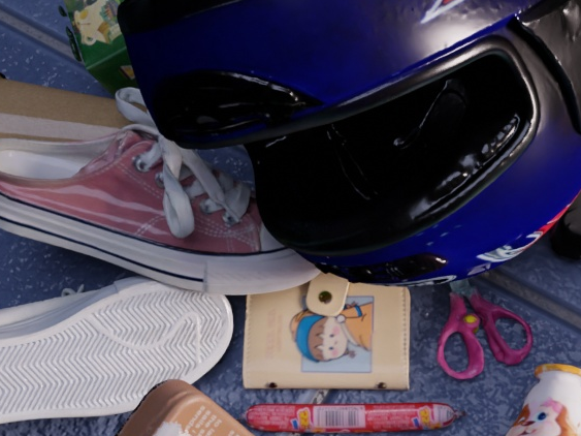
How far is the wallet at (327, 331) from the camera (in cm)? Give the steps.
Edges: (244, 332), (410, 332)
Actual span ≈ 11.6 cm
Apparent span = 410 - 244 = 166 px
Focal length ≈ 950 px
Distance = focal length × actual span / apparent span = 950 × 11.6 / 166 = 66.4 cm
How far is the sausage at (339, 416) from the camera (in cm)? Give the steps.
Edges: (244, 418), (460, 416)
Actual span ≈ 14.6 cm
Apparent span = √((460 - 244)² + (418 - 416)²) = 216 px
Distance = focal length × actual span / apparent span = 950 × 14.6 / 216 = 64.2 cm
